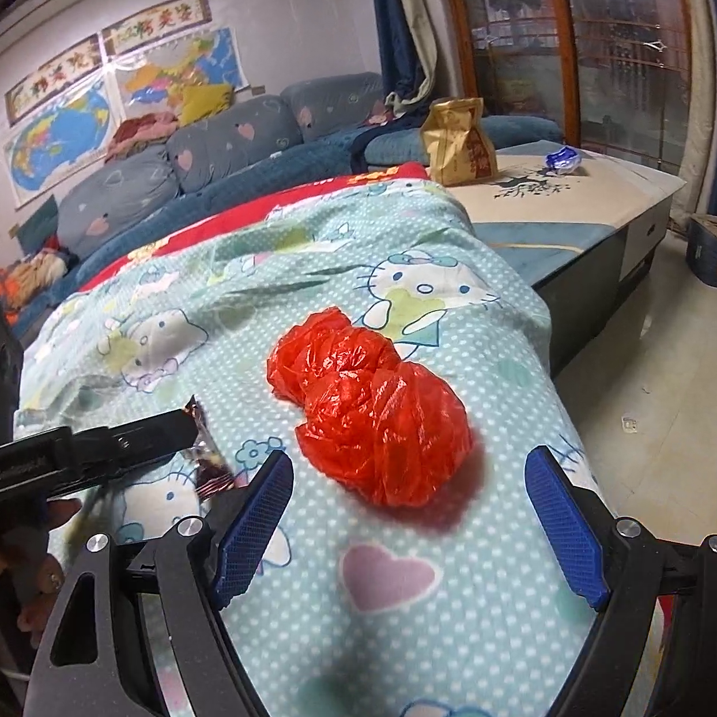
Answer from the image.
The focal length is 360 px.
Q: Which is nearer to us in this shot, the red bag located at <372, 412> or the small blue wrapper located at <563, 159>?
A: The red bag
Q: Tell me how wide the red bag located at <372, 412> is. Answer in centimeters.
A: 5.6 centimetres
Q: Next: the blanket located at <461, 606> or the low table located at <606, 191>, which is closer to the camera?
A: The blanket
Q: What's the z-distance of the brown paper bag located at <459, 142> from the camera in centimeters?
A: 78.4 centimetres
